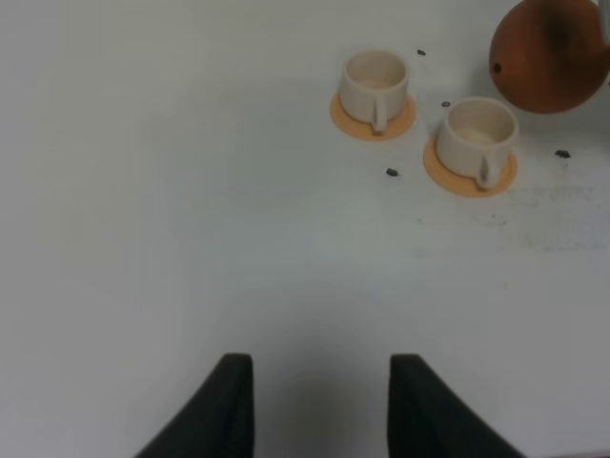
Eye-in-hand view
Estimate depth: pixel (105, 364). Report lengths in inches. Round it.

Roughly 15 inches.

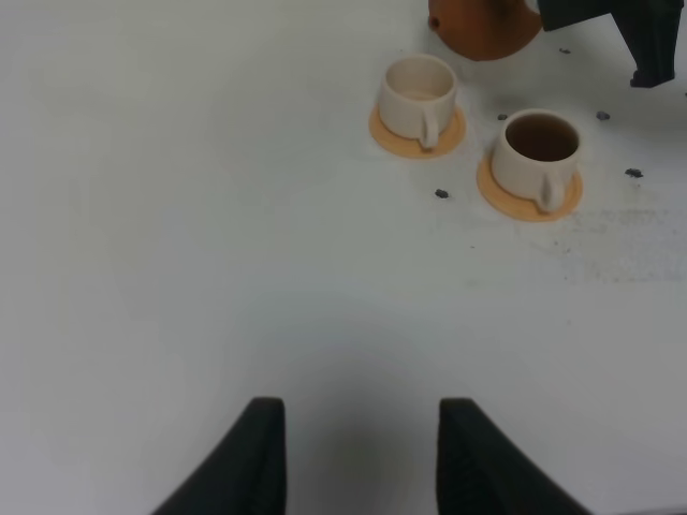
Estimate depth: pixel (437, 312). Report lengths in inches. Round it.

Roughly 17 inches.

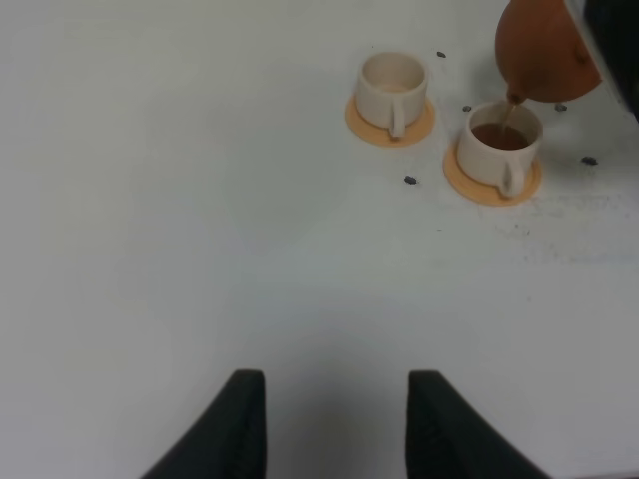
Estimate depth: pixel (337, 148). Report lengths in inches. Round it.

Roughly 20 inches.

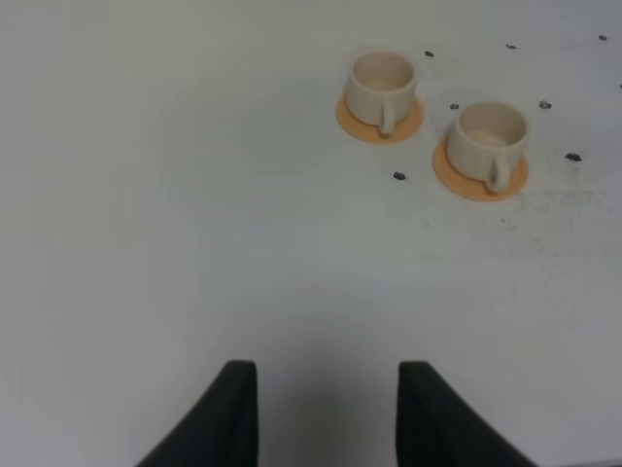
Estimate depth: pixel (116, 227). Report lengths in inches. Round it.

Roughly 18 inches.

